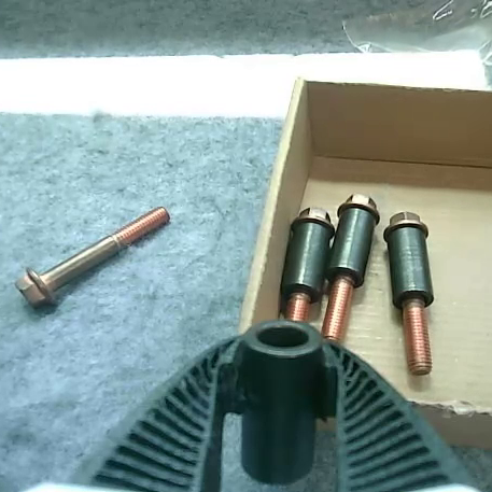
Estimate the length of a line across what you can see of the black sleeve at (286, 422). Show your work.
Real size ≈ 4.0 cm
Endpoints: (286, 321), (286, 483)
Size in pixels = 483 - 321 = 162 px
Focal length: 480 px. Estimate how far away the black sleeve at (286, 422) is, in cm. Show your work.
Depth = focal length × real size / size in pixels = 480 × 4.0 / 162 = 11.9 cm
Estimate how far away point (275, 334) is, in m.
0.123
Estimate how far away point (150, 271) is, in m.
0.233
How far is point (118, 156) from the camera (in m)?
0.279
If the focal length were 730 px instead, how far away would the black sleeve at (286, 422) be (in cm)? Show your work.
Depth = focal length × real size / size in pixels = 730 × 4.0 / 162 = 18.0 cm
